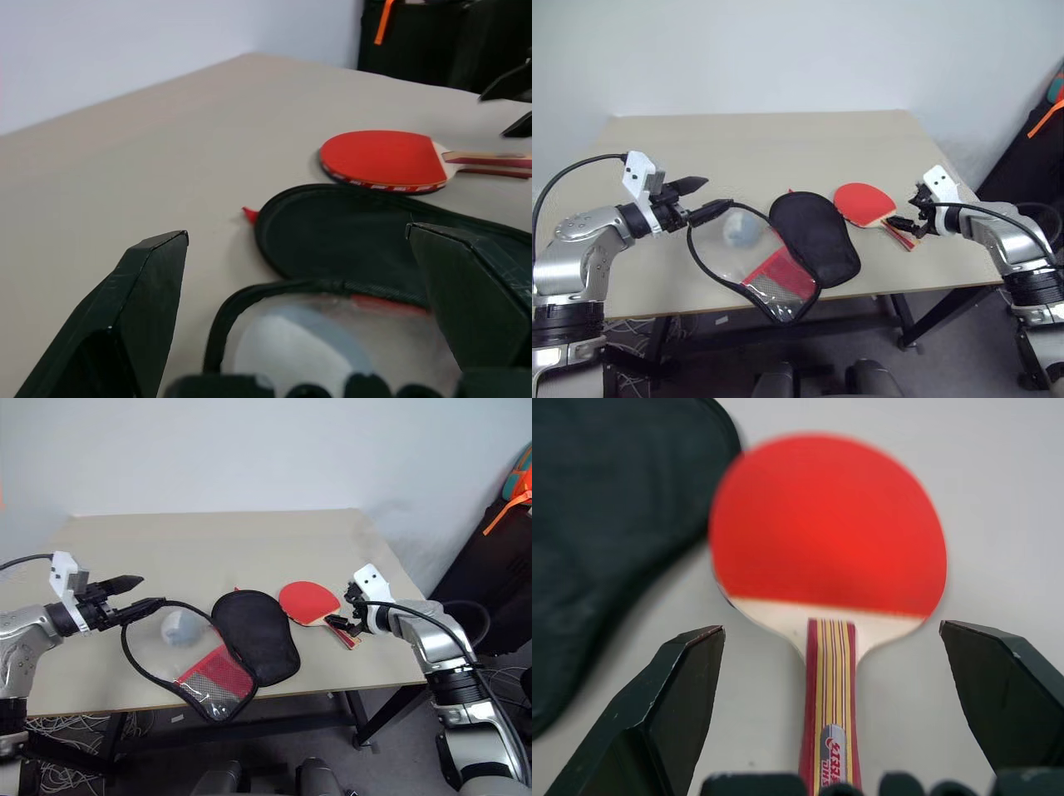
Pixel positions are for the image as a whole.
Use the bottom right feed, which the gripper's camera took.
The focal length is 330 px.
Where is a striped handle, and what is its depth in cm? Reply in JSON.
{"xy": [829, 712], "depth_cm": 15.5}
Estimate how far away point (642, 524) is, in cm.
20.1
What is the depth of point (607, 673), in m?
0.165
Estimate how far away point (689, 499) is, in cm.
21.4
